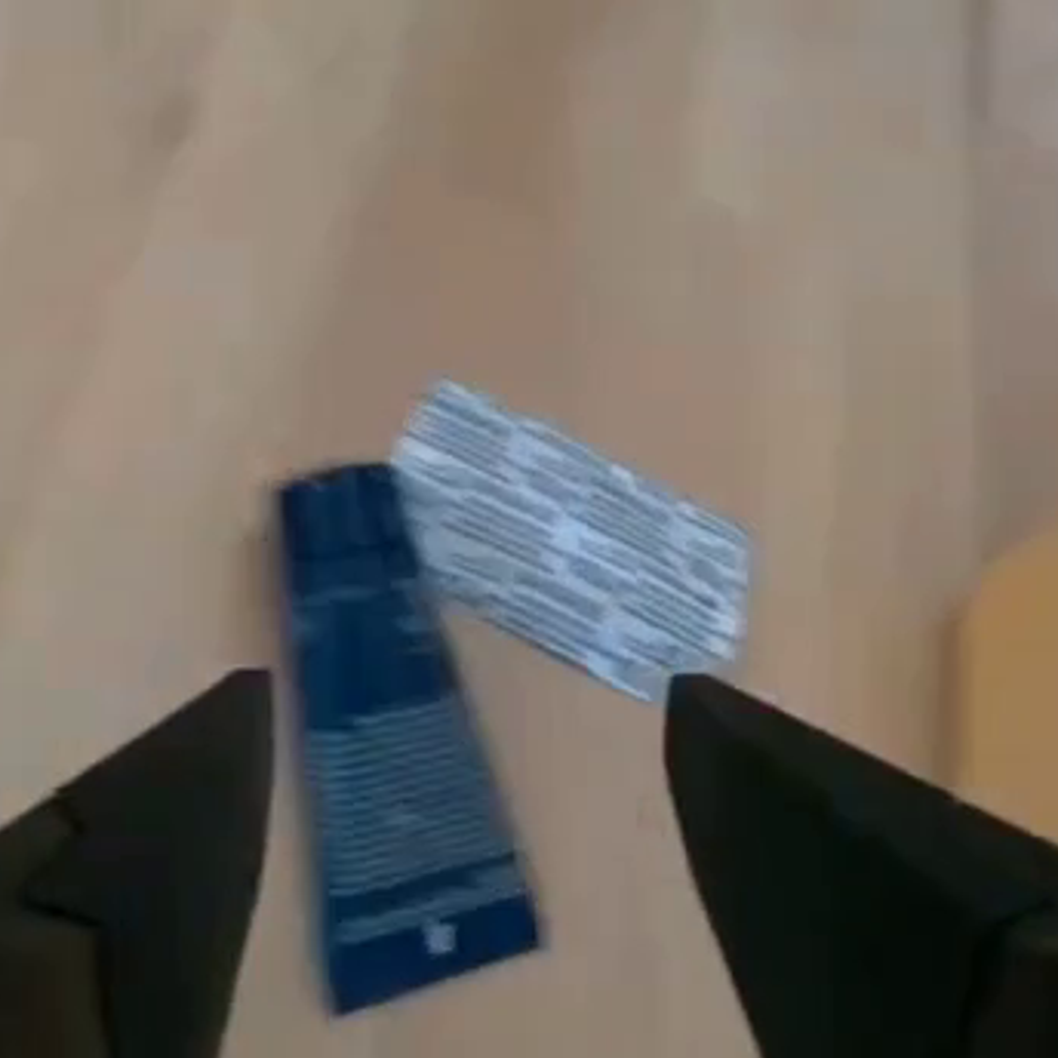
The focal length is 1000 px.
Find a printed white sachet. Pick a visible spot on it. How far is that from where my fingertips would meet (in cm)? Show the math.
Where the fingertips would meet: pixel (483, 716), depth ≈ 10.9 cm
Printed white sachet: pixel (579, 567), depth ≈ 23.3 cm
Ahead = object depth - fingertip depth = 23.3 - 10.9 = 12.4 cm
Right of the fingertips ≈ 3.4 cm
Down from the fingertips ≈ -1.4 cm
Total distance = √(ahead² + right² + down²) = √(12.4² + 3.4² + (-1.4)²) = 12.9 cm
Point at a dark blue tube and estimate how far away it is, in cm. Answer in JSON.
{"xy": [392, 755], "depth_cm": 19.2}
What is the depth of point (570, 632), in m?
0.228
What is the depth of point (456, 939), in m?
0.192
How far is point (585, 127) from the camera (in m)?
0.291
